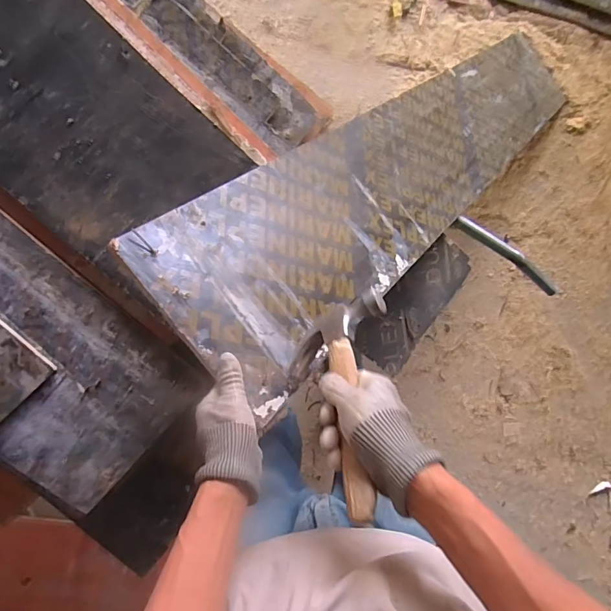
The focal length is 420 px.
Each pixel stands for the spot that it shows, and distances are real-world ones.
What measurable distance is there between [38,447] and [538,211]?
4.841 ft

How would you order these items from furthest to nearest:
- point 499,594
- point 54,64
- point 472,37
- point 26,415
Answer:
point 472,37
point 26,415
point 54,64
point 499,594

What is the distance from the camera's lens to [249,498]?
41.8cm

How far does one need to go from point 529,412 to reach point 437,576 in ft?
3.937

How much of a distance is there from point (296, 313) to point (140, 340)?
28.1 centimetres

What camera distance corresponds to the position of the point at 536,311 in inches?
55.30

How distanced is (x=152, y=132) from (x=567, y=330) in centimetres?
139.4

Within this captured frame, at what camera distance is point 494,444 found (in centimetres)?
141.6

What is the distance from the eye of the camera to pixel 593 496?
1481 mm

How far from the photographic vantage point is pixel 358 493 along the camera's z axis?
35.9 centimetres

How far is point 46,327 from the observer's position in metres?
0.651

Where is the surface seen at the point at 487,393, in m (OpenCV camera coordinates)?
(0.606, 0.292, 1.406)

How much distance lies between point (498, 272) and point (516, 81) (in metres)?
0.553

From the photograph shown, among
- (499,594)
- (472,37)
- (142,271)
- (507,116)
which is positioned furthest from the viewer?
(472,37)

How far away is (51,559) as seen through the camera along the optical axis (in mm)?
1211

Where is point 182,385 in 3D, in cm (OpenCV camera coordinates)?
(-20.7, 13.5, 71.2)

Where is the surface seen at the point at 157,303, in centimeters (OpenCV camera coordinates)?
(-16.5, -0.2, 47.3)

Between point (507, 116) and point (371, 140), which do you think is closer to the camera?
point (371, 140)

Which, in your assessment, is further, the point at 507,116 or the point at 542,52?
the point at 542,52

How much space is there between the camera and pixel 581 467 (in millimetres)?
1458

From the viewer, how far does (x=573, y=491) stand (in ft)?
4.846

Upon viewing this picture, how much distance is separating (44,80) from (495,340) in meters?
1.348

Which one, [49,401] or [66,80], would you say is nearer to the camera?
[66,80]
